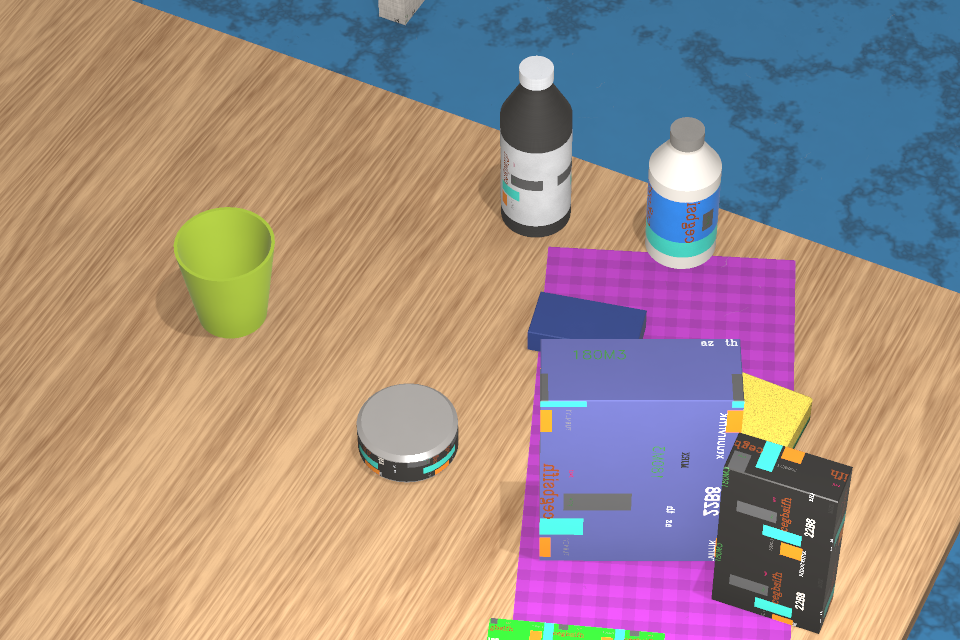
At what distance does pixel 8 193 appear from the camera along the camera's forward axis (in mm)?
2452

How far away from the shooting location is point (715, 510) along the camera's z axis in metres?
2.115

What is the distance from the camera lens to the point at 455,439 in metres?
2.224

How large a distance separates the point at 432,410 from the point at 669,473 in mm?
245

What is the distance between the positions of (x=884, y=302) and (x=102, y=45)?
2.624 feet

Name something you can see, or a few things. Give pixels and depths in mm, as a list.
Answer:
- box (635, 446): 2054 mm
- bottle (536, 153): 2326 mm

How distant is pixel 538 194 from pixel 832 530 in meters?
0.492

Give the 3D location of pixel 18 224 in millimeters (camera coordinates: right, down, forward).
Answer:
(-421, -87, 2426)

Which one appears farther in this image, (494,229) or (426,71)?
(426,71)

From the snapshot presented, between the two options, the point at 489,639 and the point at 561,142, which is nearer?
the point at 489,639

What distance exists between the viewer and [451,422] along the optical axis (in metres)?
2.222

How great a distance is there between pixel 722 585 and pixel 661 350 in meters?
0.210

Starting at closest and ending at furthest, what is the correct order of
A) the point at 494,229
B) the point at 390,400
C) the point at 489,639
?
1. the point at 489,639
2. the point at 390,400
3. the point at 494,229

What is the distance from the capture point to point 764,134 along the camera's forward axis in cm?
376.6

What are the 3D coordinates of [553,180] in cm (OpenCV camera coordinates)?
(6.5, -12.4, 235.6)

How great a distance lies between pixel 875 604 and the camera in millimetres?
2138

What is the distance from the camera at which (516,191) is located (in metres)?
2.370

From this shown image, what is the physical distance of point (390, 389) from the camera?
7.371ft
